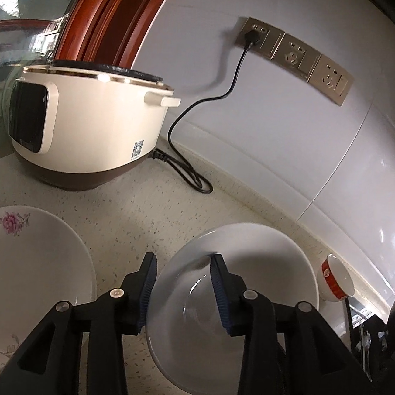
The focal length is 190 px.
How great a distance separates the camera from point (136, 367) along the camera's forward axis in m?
0.10

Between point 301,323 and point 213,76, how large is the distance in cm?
42.8

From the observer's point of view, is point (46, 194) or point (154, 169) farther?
point (154, 169)

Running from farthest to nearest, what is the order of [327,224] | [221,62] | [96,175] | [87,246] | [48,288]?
1. [327,224]
2. [221,62]
3. [96,175]
4. [87,246]
5. [48,288]

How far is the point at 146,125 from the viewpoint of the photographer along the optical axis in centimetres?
25.1

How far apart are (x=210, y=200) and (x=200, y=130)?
162 mm

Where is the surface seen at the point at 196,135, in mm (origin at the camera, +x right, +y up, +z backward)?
(0, 142, -410)

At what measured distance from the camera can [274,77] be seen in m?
0.30

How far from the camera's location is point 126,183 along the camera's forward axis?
297mm

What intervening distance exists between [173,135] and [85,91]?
28.9 centimetres

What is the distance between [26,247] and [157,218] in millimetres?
183

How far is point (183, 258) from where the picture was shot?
0.10 m

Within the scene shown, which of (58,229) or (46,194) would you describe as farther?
(46,194)

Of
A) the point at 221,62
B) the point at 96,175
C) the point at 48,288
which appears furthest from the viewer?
the point at 221,62

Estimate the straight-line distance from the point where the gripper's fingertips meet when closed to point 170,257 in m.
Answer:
0.10

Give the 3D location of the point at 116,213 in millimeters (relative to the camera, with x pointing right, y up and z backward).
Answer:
(-110, -21, -237)

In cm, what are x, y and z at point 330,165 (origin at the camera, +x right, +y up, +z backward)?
(29.3, 7.5, -33.1)

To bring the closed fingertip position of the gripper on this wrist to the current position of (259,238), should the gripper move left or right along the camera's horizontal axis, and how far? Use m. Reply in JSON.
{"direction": "right", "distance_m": 0.054}

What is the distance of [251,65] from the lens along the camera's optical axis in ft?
1.02

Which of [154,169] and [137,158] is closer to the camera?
[137,158]

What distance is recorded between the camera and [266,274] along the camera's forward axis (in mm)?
133

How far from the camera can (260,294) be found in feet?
0.24

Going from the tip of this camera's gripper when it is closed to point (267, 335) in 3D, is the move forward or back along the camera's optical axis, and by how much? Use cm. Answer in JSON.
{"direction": "back", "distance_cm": 7.9}

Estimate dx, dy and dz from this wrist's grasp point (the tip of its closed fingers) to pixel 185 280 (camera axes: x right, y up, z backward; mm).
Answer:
(3, -11, 14)

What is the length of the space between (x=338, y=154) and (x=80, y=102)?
458 millimetres

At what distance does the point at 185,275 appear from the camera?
0.11 meters

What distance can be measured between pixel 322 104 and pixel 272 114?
0.12m
